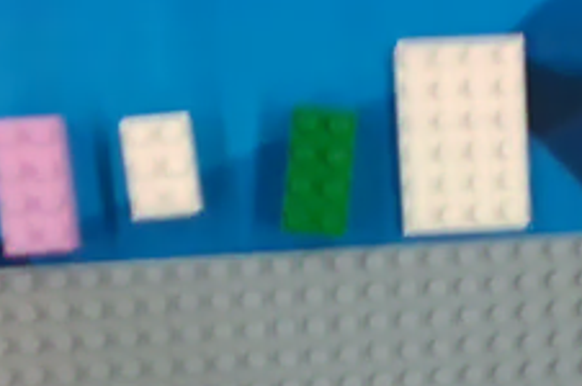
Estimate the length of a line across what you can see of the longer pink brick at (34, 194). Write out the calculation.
Actual size ≈ 3.3 cm
Opposite edges: (25, 116), (42, 254)
Size in pixels = √((42 - 25)² + (254 - 116)²) = 139 px
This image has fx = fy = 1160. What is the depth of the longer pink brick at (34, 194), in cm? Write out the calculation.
Depth = focal length × actual size / size in pixels = 1160 × 3.3 / 139 = 27.5 cm
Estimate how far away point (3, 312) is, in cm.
28.7
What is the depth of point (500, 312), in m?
0.295
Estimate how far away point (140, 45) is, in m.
0.283
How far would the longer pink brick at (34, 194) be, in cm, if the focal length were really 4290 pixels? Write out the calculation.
Depth = focal length × actual size / size in pixels = 4290 × 3.3 / 139 = 101.8 cm
